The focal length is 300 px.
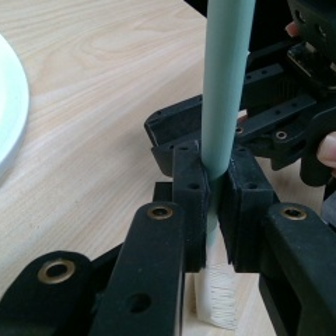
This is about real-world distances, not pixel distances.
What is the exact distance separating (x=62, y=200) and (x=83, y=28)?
183mm

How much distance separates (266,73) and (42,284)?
171mm

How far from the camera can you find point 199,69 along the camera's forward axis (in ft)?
1.090

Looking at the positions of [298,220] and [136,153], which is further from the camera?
[136,153]

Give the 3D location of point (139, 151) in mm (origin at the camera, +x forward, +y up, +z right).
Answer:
(228, 12, -21)

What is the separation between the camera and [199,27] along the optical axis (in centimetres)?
39.4

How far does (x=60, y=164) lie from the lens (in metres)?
0.195

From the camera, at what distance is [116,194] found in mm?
199

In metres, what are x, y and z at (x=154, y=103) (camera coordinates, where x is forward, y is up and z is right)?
(0.268, 0.057, -0.011)

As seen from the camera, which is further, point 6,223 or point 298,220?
point 6,223

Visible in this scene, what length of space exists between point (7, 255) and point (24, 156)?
0.061 m

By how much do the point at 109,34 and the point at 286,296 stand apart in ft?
0.961

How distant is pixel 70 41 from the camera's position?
26.9 centimetres

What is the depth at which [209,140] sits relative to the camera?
8.7cm

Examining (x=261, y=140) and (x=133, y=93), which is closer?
(x=261, y=140)

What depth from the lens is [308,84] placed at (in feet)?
0.543

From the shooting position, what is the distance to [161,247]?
0.065 m

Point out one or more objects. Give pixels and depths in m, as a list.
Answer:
- teal handle (227, 84): 0.073 m
